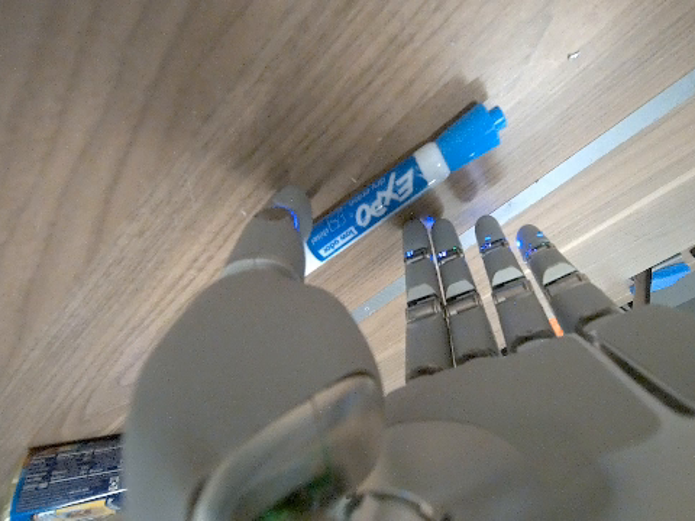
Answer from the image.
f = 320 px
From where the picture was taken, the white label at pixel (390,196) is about 0.139 m away.
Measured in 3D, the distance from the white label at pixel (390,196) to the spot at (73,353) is 0.212 m.
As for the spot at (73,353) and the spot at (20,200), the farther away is the spot at (73,353).
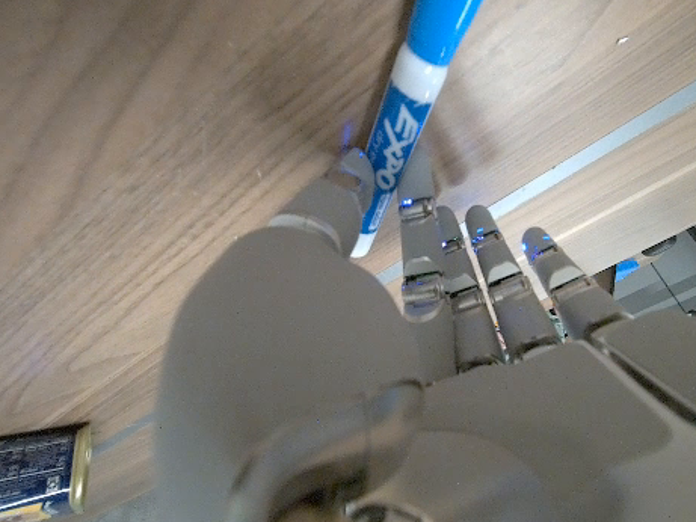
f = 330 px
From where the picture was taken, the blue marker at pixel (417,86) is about 0.110 m away.
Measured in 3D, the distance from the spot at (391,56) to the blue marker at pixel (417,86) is 0.016 m.
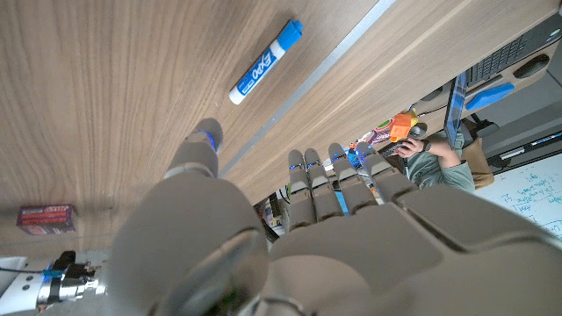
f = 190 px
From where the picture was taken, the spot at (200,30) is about 0.181 m away.
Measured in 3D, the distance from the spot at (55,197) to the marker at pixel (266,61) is 0.377 m.
